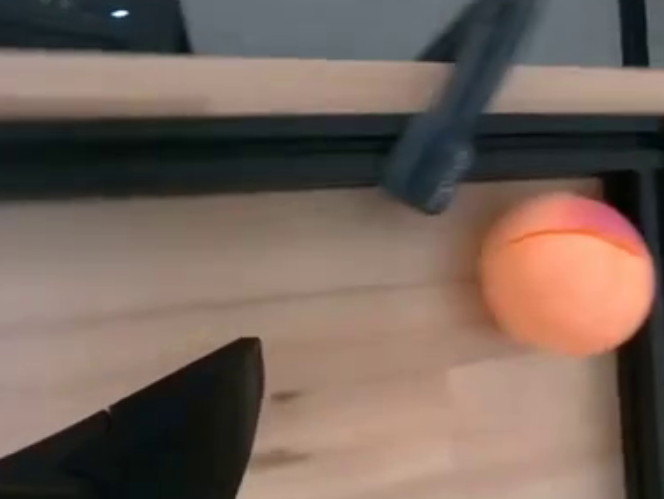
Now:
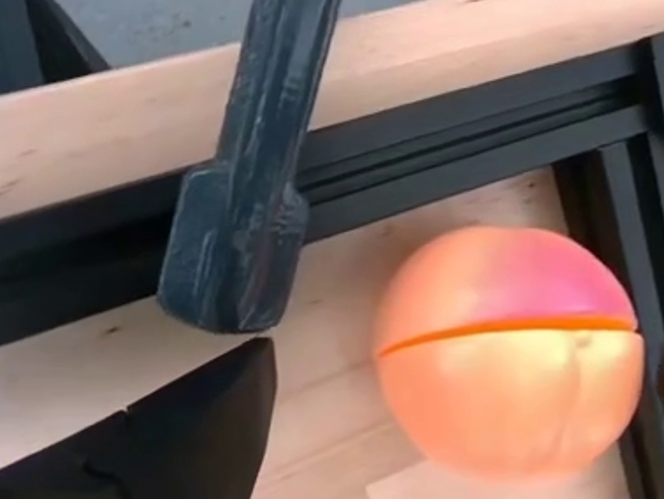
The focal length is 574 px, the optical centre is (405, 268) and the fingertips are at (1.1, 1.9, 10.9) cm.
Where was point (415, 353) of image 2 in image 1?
[521, 245]
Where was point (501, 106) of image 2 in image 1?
[584, 129]
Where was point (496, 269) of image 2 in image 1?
[571, 212]
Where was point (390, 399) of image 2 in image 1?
[491, 284]
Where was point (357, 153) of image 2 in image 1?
[502, 133]
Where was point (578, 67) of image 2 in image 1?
[632, 117]
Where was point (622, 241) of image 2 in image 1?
[643, 233]
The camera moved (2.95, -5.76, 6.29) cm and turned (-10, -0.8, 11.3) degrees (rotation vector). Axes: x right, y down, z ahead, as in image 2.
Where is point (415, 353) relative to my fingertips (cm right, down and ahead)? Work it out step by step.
Match in image 1: (521, 245)
Lens distortion: small
With the camera's turn undone = (521, 245) rotated by (10, 0.8, -11.3) degrees = (515, 119)
Parallax in y = 119 - 353 = -234 px
Pixels from centre = 119 - 268 = -149 px
Depth = (focal length × move down - pixels from centre × move ahead) / parallax = (574 × (-5.76) - (-149) × 6.29) / (-234) = (-3306.24 - (-937.21)) / (-234) = -2369.03 / (-234) = 10.1 cm
Right of the camera = (x - centre x) × depth / focal length = (415 - 405) × 10.1 / 574 = 0.2 cm
Down from the camera = (y - centre y) × depth / focal length = (353 - 268) × 10.1 / 574 = 1.5 cm
Offset = (right, down, depth) - fingertips = (0.2, 1.5, 10.1) - (1.1, 1.9, 10.9) = (-0.9, -0.4, -0.8) cm
Is that point where the fingertips would close? yes
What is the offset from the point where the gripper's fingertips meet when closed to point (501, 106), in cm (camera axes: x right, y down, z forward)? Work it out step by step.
Match in image 1: (584, 129)
Lens distortion: small
With the camera's turn undone = (584, 129) rotated by (10, 0.8, -11.3) degrees = (562, -20)
Parallax in y = -20 - 106 = -126 px
Pixels from centre = -20 - 268 = -288 px
Depth = (focal length × move down - pixels from centre × move ahead) / parallax = (574 × (-5.76) - (-288) × 6.29) / (-126) = (-3306.24 - (-1811.52)) / (-126) = -1494.72 / (-126) = 11.9 cm
Right of the camera = (x - centre x) × depth / focal length = (501 - 405) × 11.9 / 574 = 2.0 cm
Down from the camera = (y - centre y) × depth / focal length = (106 - 268) × 11.9 / 574 = -3.4 cm
Offset = (right, down, depth) - fingertips = (2.0, -3.4, 11.9) - (1.1, 1.9, 10.9) = (0.9, -5.3, 1.0) cm
Is that point where the fingertips would close? no
